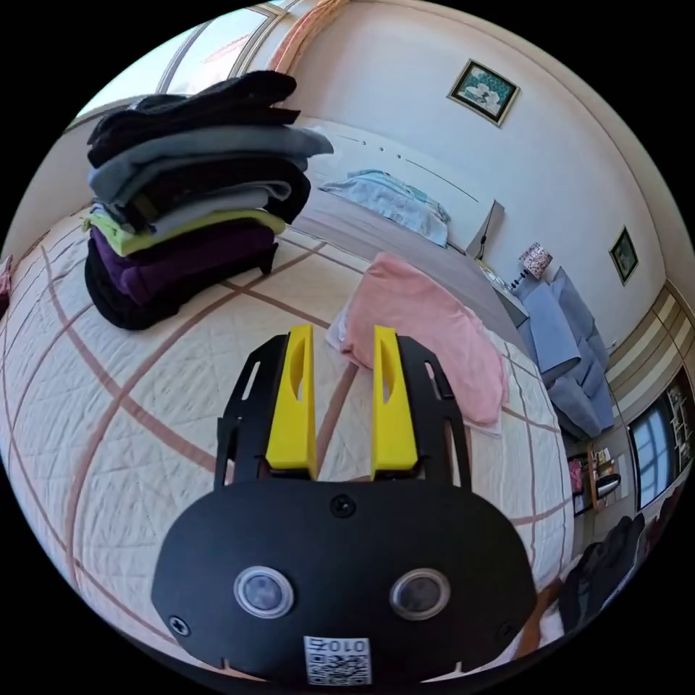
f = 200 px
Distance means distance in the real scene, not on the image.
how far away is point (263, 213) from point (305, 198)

9.0 cm.

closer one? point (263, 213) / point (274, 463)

Point (274, 463).

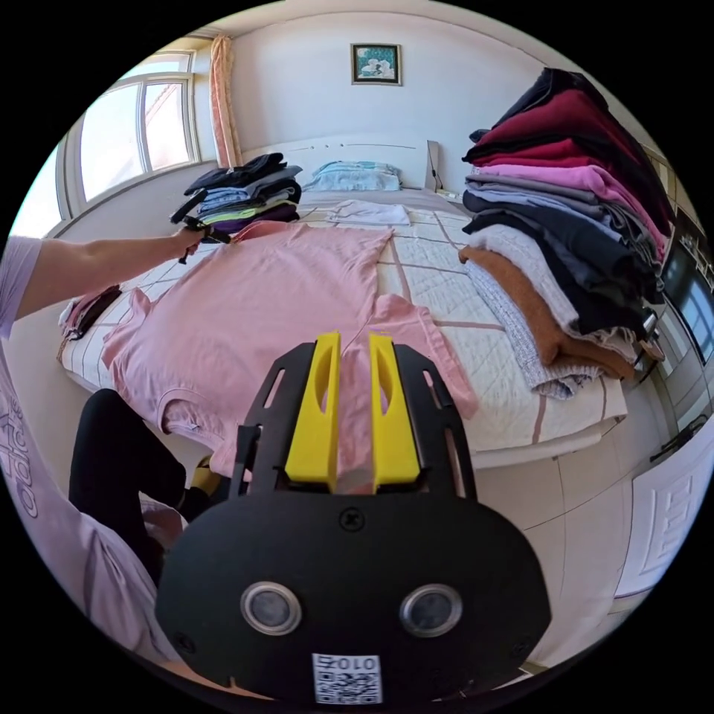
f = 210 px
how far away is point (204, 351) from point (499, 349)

45.5 cm.

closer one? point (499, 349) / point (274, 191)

Point (499, 349).

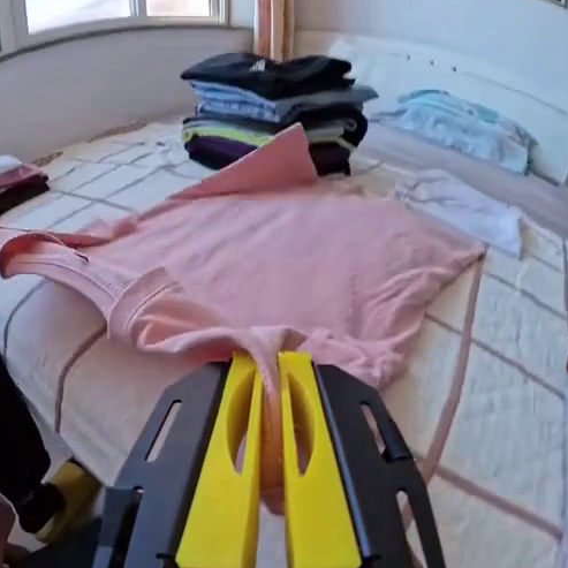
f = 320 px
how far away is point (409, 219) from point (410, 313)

31.2 cm.

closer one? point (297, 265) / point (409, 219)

Point (297, 265).

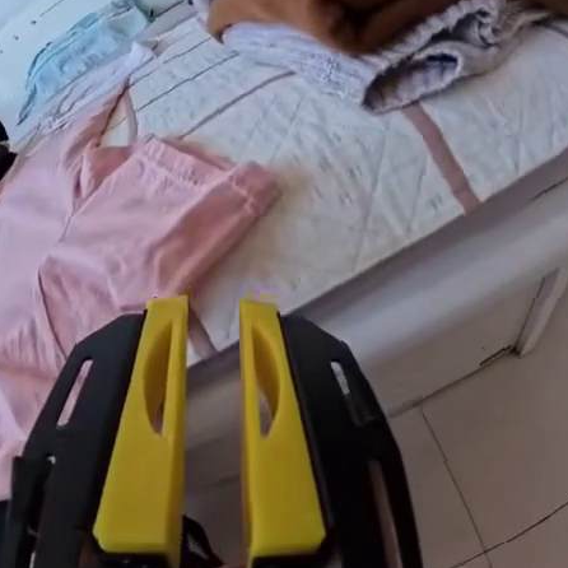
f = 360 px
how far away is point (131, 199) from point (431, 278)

23.9 cm.

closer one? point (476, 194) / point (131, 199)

Point (476, 194).

